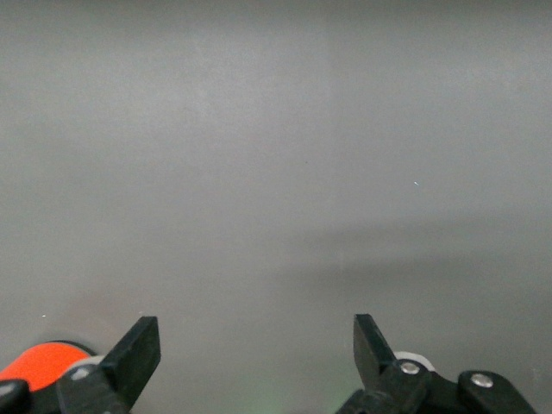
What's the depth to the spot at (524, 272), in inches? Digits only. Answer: 23.5
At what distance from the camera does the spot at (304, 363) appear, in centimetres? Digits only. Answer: 63.4
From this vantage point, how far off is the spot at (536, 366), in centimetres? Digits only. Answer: 63.0
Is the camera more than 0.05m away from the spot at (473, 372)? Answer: Yep.
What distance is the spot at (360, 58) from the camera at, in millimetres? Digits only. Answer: 534
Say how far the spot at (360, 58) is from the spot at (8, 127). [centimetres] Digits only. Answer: 59.7
